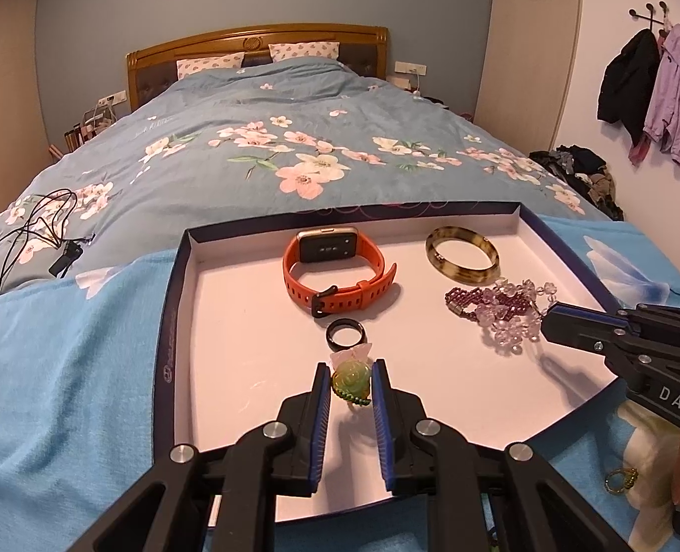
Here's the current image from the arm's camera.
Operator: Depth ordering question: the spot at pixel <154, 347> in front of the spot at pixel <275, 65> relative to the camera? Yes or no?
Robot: Yes
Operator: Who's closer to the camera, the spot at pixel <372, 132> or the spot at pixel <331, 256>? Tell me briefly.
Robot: Looks like the spot at pixel <331, 256>.
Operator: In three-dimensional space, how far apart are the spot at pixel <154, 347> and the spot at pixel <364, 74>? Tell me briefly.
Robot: Straight line: 2158 millimetres.
